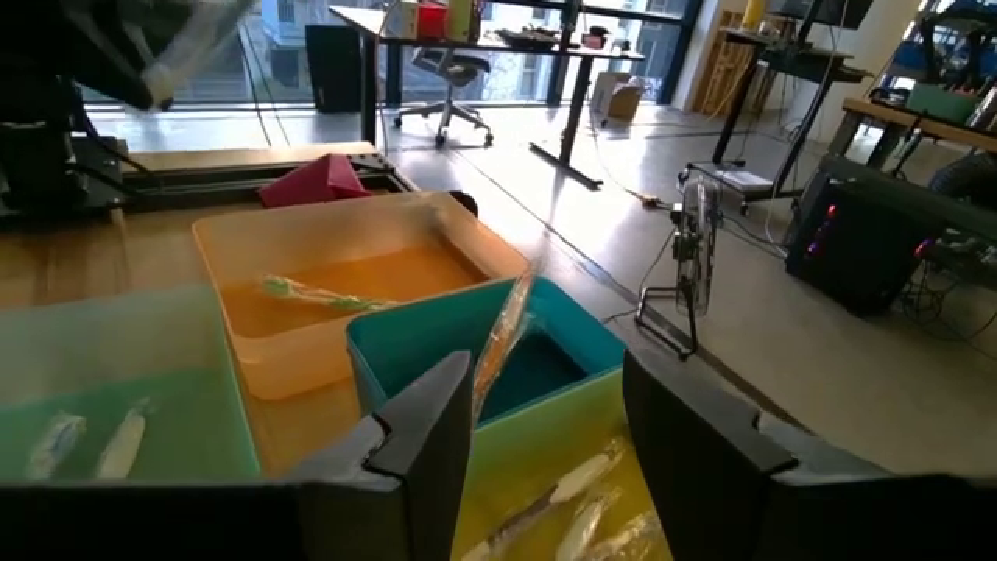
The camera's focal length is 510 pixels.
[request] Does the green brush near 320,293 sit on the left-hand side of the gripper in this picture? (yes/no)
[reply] Yes
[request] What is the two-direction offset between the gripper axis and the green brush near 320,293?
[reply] To line the gripper up with the green brush near 320,293 in its own frame, it should move 18.5 cm left and 12.0 cm down.
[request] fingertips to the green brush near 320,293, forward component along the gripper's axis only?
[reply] Along where the gripper points, the separation between its tips and the green brush near 320,293 is 33.5 cm.
